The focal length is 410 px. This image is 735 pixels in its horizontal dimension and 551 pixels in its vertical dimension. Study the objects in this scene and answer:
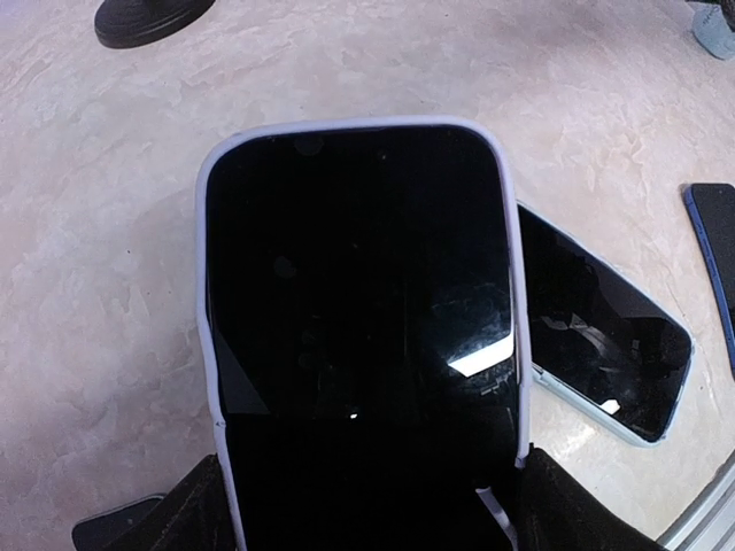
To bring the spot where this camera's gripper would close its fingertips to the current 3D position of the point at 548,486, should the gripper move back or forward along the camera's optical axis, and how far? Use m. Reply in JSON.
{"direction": "back", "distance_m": 0.021}

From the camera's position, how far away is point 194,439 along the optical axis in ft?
0.540

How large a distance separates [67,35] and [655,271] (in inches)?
19.86

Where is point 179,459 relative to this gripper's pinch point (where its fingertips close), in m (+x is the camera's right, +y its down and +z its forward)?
(-0.089, 0.034, 0.066)

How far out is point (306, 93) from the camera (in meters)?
0.230

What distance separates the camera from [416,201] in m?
0.089

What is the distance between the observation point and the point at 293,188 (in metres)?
0.088

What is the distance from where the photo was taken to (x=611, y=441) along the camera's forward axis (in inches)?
6.83

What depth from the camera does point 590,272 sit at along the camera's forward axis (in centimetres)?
19.2

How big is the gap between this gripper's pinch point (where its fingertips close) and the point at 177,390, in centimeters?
11.9

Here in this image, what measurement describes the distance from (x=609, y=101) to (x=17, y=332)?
42.6 centimetres

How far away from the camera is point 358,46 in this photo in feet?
0.811

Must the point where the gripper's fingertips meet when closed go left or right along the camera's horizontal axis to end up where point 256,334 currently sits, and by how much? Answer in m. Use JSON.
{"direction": "left", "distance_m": 0.026}

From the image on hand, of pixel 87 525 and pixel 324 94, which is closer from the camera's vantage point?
pixel 87 525

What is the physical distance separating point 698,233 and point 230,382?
294 mm

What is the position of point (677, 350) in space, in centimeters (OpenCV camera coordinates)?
(17.3, 4.2, 17.9)

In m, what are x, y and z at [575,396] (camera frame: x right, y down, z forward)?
(0.099, 0.058, 0.172)

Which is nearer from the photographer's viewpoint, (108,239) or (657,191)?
(108,239)

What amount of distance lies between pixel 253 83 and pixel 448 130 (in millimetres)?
191

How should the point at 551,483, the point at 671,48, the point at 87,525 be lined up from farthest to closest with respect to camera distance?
the point at 671,48 → the point at 87,525 → the point at 551,483

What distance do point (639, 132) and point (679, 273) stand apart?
11.2cm

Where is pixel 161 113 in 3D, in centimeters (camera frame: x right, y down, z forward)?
(-13.2, -10.4, 22.2)

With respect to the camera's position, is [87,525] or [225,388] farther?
[87,525]

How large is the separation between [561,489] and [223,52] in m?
0.299

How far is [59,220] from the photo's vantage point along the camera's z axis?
0.194 meters

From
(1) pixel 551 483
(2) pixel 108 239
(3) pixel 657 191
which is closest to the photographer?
(1) pixel 551 483

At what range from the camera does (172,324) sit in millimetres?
181
